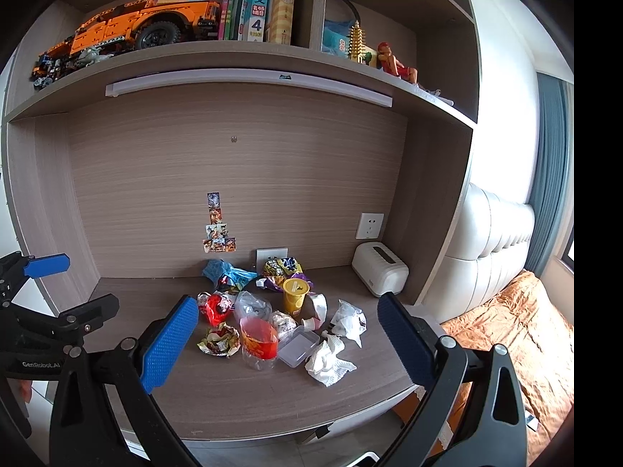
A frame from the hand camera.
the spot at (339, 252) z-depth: 658 mm.
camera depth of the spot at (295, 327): 437 mm.
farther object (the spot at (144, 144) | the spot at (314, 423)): The spot at (144, 144).
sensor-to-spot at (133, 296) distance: 469 mm.
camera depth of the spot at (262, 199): 521 mm.
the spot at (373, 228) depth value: 643 mm.
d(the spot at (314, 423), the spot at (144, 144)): 637 mm.
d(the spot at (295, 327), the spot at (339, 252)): 298 mm.
